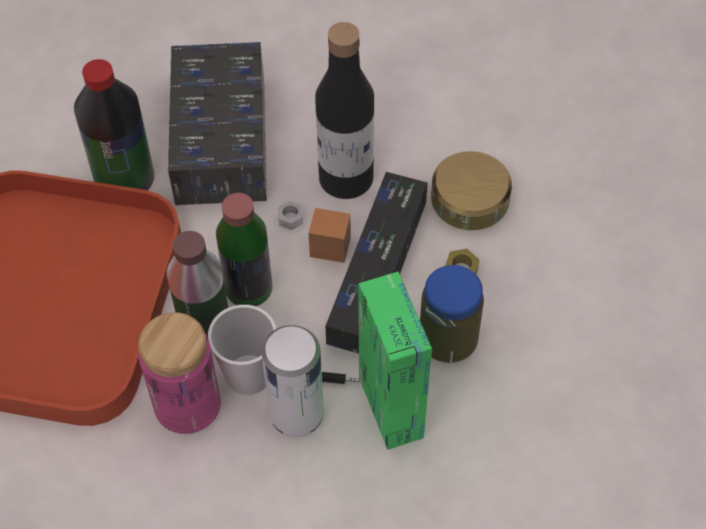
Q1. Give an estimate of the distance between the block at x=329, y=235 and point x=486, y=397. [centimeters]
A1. Roughly 23 centimetres

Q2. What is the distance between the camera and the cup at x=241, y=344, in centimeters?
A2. Roughly 134 centimetres

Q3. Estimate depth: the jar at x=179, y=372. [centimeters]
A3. Roughly 121 centimetres

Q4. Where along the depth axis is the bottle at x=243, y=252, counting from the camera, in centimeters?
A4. Roughly 130 centimetres

